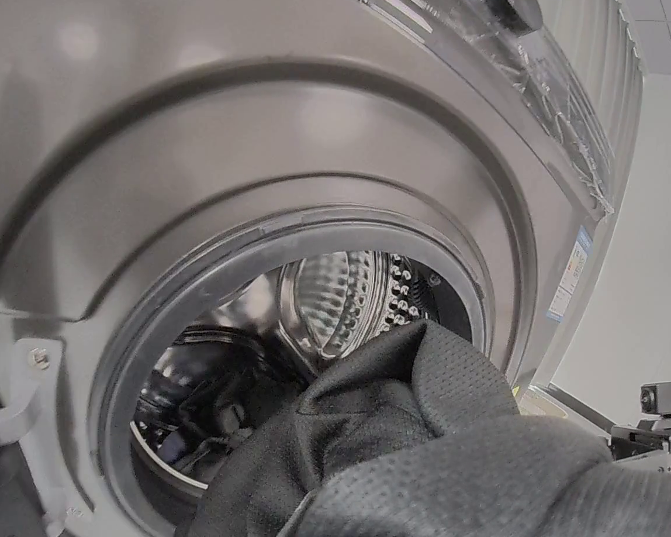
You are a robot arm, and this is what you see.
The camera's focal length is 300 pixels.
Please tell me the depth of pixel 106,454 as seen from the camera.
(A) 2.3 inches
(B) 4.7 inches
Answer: B
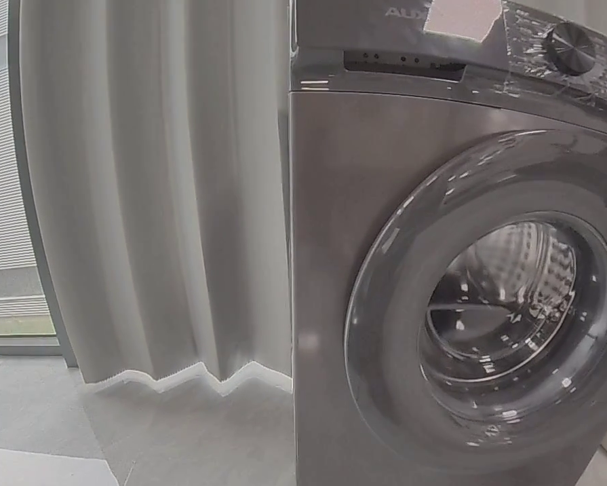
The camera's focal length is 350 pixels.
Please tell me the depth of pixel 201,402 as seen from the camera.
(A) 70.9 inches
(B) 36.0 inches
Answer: B
